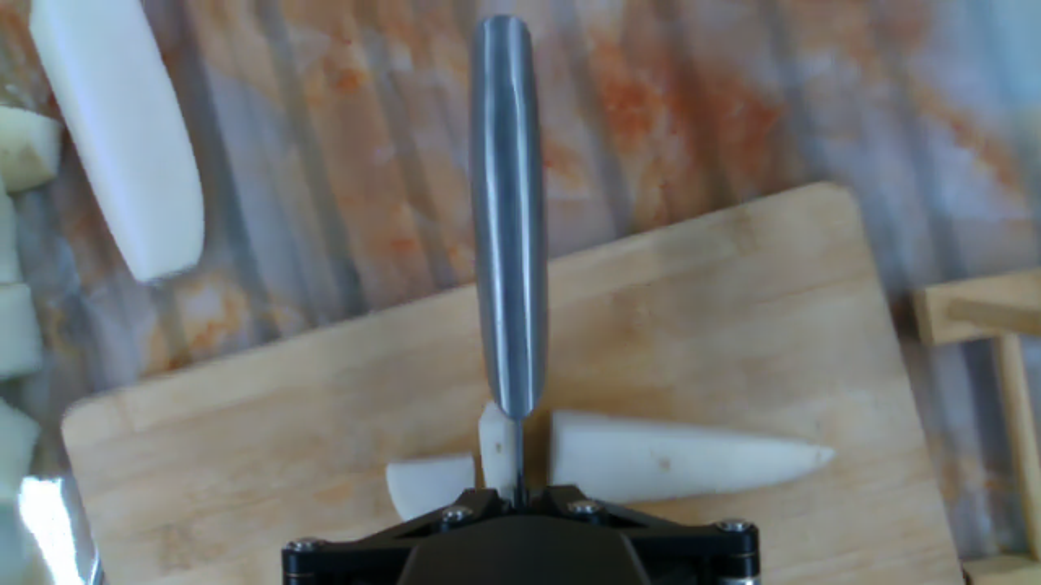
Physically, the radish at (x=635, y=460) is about 92 mm in length.
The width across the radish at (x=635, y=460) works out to 26 mm.
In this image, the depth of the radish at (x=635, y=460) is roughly 273 mm.
